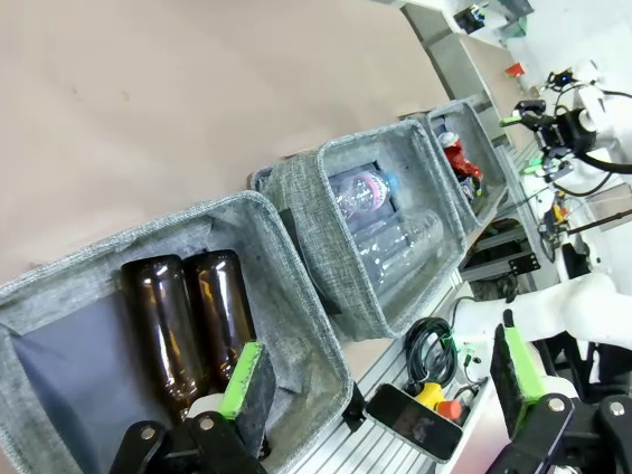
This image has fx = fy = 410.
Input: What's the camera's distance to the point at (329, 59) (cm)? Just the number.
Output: 64.2
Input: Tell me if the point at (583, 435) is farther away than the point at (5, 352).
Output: No.
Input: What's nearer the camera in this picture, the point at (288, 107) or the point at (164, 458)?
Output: point at (164, 458)
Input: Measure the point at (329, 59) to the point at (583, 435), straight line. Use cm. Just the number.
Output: 66.5
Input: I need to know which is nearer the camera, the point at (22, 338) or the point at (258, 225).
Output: point at (22, 338)
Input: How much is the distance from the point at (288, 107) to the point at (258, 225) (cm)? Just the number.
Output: 24.0
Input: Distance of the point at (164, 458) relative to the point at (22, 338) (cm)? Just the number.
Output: 24.5
